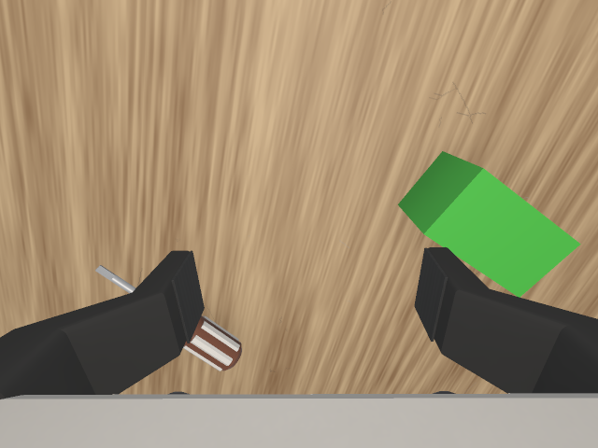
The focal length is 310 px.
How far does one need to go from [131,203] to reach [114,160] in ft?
0.081

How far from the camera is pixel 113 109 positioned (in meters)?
0.154

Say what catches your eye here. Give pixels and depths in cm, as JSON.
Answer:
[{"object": "block", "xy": [486, 223], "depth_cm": 13.8}, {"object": "screwdriver", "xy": [205, 338], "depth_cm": 19.0}]

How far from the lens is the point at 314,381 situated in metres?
0.232

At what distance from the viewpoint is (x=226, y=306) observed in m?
0.203

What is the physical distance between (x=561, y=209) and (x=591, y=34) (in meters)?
0.089

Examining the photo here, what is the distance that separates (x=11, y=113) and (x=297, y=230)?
15.7 centimetres

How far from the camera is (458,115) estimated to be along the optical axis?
0.156 meters

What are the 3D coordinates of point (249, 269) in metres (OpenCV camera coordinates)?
(-0.031, 0.029, 0.192)

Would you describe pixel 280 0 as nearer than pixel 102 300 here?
Yes

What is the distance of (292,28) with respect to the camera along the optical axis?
0.140 m

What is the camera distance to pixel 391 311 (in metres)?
0.206

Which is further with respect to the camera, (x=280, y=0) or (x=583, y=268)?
(x=583, y=268)

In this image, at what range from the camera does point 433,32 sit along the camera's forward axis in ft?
0.464

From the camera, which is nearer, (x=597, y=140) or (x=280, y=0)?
(x=280, y=0)

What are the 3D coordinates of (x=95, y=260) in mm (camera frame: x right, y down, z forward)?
(-125, 23, 188)

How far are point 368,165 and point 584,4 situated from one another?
0.116m

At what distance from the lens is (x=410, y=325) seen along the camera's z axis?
8.30 inches
